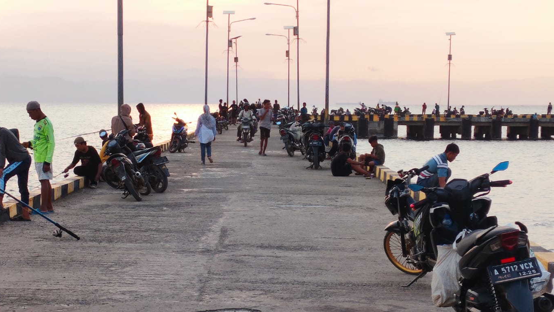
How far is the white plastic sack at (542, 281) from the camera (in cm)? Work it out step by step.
Edge pixels: (536, 252), (536, 296)
Actual size: about 30.8 cm
Size in pixels = 296 - 252 = 44 px
Focal length: about 830 px
Depth = focal length * actual size / size in pixels = 830 * 30.8 / 44 = 581.0 cm
